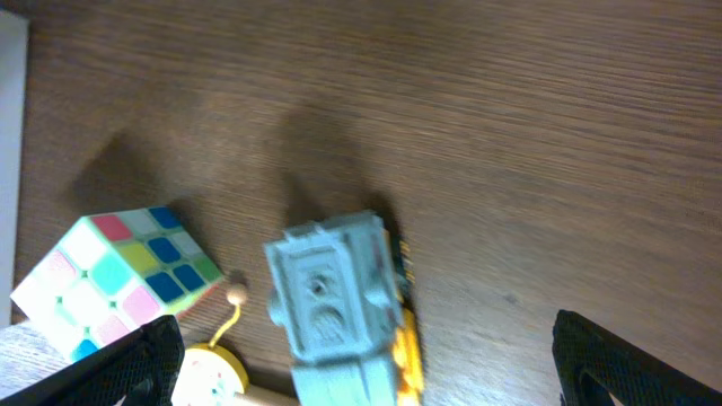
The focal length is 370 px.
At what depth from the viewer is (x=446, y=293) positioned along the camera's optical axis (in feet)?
0.67

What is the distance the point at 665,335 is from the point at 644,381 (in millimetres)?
171

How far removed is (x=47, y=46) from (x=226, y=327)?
202 mm

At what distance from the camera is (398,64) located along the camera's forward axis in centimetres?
19.8

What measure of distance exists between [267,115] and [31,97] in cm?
15.3

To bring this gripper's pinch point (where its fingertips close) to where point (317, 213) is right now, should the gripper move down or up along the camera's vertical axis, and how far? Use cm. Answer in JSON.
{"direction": "up", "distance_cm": 2.8}

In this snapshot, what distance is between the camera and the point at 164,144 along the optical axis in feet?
0.71

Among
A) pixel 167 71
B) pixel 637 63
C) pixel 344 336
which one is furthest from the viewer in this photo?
pixel 167 71

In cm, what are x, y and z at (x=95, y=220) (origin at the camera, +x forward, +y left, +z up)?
(16.6, 12.0, -0.9)

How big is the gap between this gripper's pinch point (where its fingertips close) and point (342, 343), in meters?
0.05

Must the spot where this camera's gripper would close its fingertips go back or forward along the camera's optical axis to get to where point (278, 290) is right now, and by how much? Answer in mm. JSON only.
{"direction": "forward", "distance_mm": 48}

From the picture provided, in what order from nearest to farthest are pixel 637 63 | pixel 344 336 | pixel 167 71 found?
1. pixel 344 336
2. pixel 637 63
3. pixel 167 71

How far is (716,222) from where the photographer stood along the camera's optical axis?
0.18 m

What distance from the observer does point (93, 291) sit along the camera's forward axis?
0.16 m

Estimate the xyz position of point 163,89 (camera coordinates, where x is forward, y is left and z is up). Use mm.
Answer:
(214, 115, 66)

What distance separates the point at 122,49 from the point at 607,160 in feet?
0.92

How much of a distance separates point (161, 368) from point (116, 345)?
0.054 feet

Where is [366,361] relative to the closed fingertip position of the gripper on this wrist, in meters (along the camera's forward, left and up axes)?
(0.043, -0.003, -0.026)

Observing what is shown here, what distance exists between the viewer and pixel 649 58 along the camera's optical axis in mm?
184

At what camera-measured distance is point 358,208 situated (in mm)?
205

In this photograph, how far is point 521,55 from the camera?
0.19 m

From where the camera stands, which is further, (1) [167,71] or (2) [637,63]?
(1) [167,71]

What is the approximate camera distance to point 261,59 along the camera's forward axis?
20.6 cm

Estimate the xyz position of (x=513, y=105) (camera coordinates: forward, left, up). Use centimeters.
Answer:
(19.3, -8.2, 5.1)

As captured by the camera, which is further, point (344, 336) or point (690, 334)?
point (690, 334)

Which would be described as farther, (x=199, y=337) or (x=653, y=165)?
(x=199, y=337)

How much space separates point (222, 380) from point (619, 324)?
22.2 centimetres
